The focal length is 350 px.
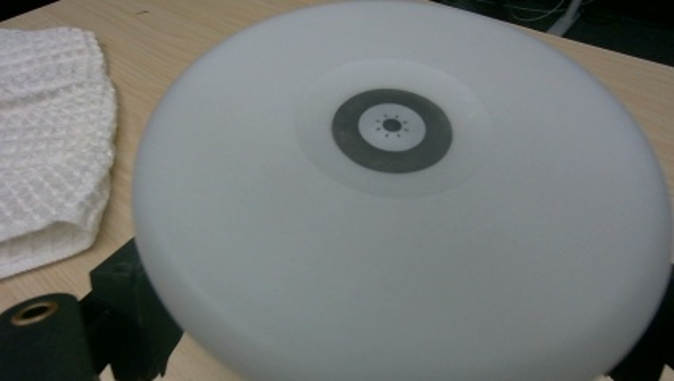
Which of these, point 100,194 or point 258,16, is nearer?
point 100,194

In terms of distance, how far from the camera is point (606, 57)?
340 mm

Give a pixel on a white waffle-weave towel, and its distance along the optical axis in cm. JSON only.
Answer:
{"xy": [46, 135], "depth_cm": 25.5}

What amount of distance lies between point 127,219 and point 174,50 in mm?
204

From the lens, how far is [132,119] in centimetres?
27.9

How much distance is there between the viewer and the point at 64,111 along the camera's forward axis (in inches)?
10.60

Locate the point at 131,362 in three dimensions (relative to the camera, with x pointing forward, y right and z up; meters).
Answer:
(0.068, -0.041, -0.034)

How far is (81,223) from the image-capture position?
19.7 centimetres

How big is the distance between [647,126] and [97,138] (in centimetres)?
42.5

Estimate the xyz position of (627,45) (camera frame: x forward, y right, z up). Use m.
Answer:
(1.587, 1.344, 0.671)

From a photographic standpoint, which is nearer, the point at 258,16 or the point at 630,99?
the point at 630,99

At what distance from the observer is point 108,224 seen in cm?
21.8

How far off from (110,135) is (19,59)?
0.492 ft

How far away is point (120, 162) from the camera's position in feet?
0.820

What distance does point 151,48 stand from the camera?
1.135 feet

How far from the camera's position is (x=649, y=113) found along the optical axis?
28.5 cm

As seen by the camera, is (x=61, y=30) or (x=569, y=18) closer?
(x=61, y=30)

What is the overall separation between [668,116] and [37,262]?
46.6 centimetres
